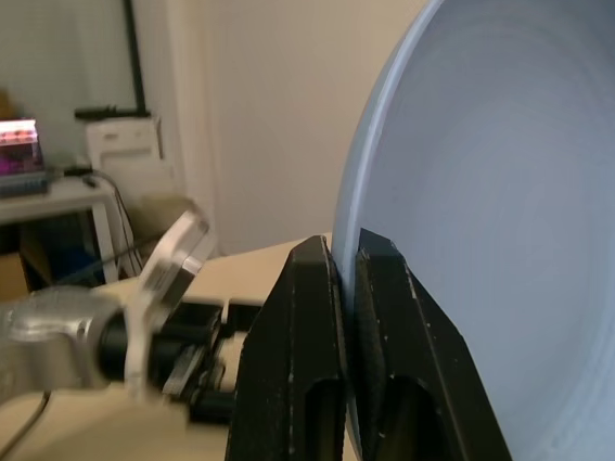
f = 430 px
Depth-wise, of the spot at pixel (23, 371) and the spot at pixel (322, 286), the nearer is the spot at pixel (322, 286).
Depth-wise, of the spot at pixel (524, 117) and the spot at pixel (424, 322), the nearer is the spot at pixel (424, 322).
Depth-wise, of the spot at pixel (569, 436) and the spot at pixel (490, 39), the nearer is the spot at pixel (490, 39).
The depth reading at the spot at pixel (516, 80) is 14.0 cm.
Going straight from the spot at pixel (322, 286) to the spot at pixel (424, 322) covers 1.7 cm.
